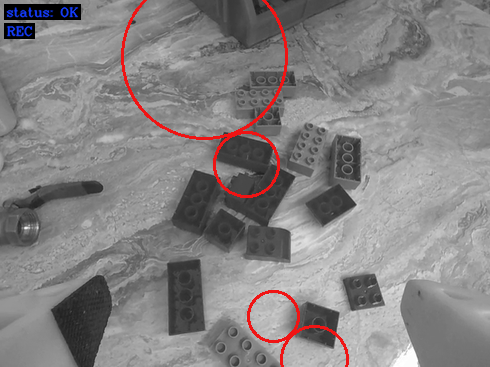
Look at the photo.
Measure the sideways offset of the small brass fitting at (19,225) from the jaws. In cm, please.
Left 23.0 centimeters.
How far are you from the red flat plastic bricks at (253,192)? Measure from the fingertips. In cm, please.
23.5 centimeters.
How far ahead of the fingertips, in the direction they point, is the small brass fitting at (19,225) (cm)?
17.5 centimeters.
